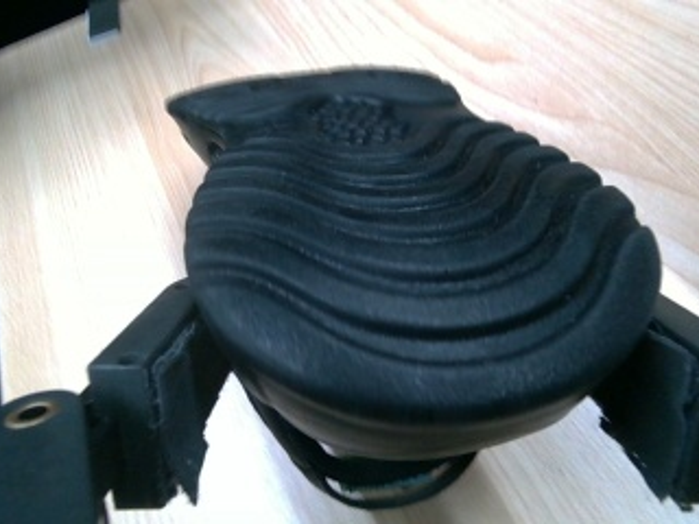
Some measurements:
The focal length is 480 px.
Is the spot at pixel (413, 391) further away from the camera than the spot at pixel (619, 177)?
No
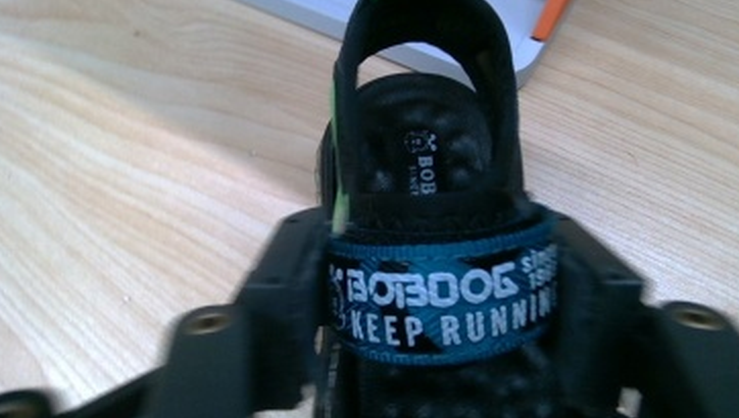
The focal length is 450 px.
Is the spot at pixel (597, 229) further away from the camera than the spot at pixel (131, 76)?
No
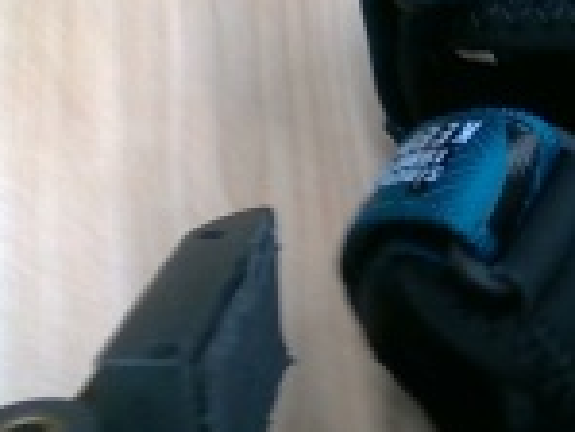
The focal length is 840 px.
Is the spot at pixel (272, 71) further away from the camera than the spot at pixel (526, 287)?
Yes
